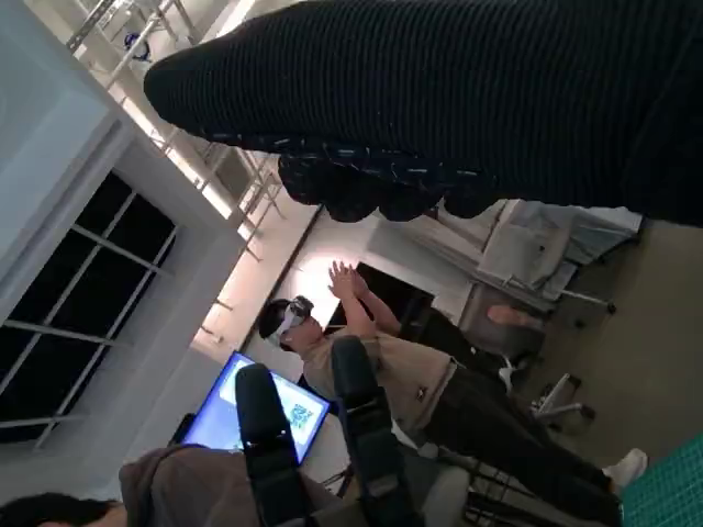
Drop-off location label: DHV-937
Prompt: In this picture, how far from the camera is the person at (385, 373), in centimetres? A rough figure will do. Answer in JSON.
Response: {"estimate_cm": 168}

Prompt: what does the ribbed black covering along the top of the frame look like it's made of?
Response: It looks like a stretchy ribbed knit fabric.

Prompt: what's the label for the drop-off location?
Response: The drop-off location label is DHV-937.

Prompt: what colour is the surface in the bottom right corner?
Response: Green

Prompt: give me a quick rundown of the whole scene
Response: Tilted view of an indoor workspace with a person in a headset holding their hands together, and part of another person at the lower left. There's a lit screen, wheeled furniture, a dark gridded window and metal framing in the background. Black gripper fingers and a ribbed black sleeve-like shape take up much of the foreground.

Prompt: Work out how far the point at (614, 490) is from the person at (385, 373). Measure in centimetres. A rough figure will do. Answer in JSON.
Response: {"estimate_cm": 97}

